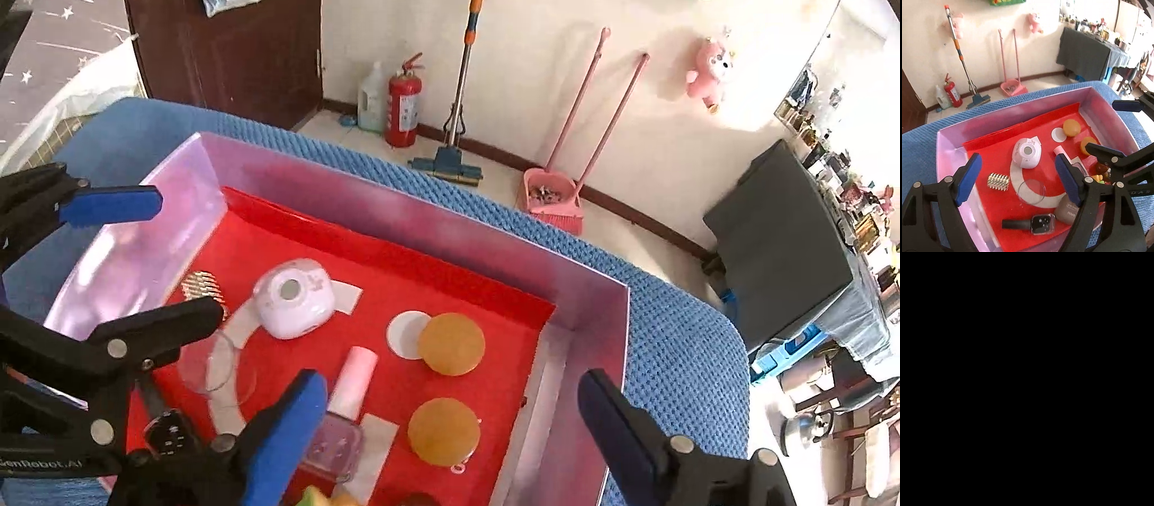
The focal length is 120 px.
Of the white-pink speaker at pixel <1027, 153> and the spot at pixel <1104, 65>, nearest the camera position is the white-pink speaker at pixel <1027, 153>.
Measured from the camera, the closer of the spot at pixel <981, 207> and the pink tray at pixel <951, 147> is the spot at pixel <981, 207>.
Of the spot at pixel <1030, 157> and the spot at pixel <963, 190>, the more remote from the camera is the spot at pixel <1030, 157>.
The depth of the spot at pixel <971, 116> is 259 millimetres.
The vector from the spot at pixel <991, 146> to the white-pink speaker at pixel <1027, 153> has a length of 71 millimetres.
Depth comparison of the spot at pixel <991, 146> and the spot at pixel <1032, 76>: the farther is the spot at pixel <1032, 76>.
